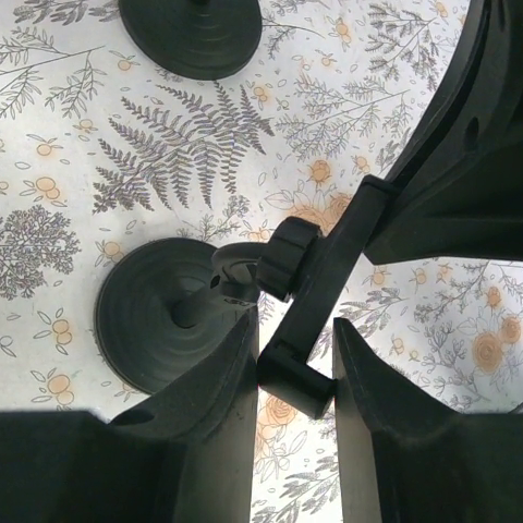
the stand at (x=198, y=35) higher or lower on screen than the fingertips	higher
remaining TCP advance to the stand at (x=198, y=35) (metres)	0.284
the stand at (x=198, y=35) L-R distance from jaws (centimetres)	8.0 to the left
